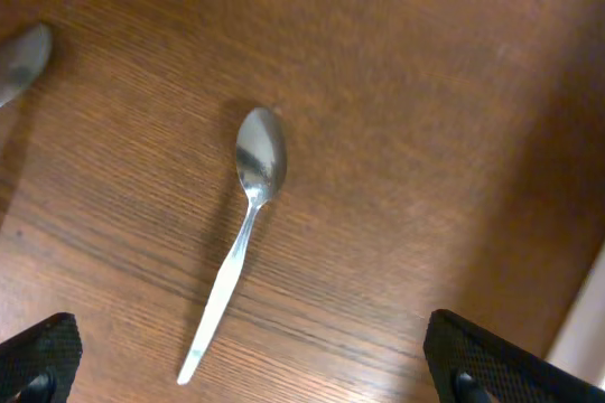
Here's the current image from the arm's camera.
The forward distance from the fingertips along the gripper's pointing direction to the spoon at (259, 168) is 86 mm.
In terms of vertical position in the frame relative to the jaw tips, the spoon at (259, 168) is further up.
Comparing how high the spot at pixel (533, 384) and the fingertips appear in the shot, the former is lower.
